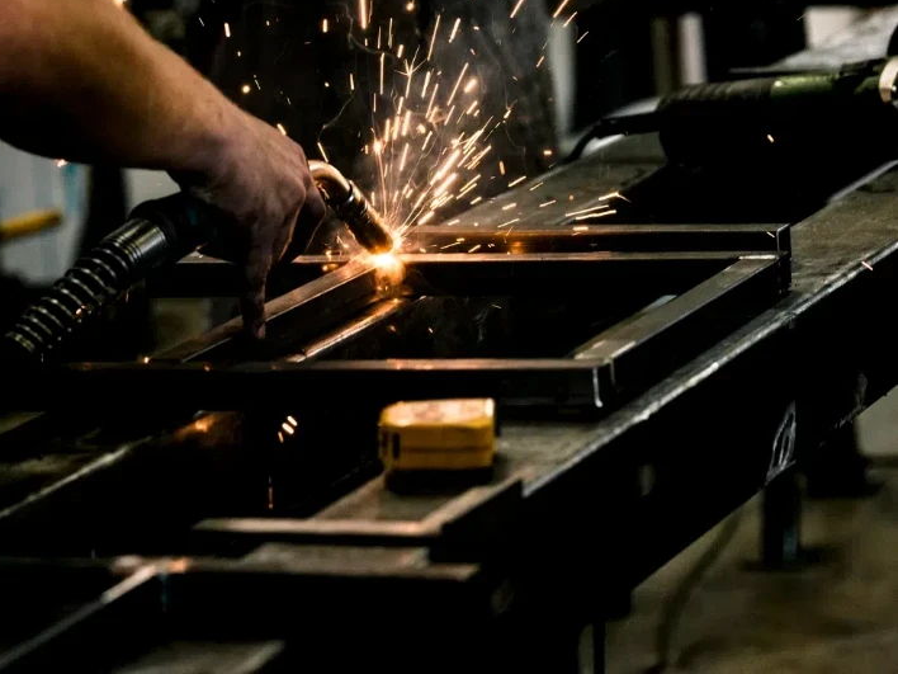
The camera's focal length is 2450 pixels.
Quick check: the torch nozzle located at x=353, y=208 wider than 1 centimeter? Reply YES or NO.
YES.
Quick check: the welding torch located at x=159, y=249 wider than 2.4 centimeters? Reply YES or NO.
YES.
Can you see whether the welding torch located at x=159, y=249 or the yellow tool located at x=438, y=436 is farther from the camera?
The welding torch.
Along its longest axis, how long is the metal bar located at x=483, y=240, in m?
About 0.588 meters.
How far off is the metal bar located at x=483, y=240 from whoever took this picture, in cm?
About 230.1 centimeters.
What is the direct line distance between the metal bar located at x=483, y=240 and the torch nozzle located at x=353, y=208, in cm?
About 20.6 centimeters.
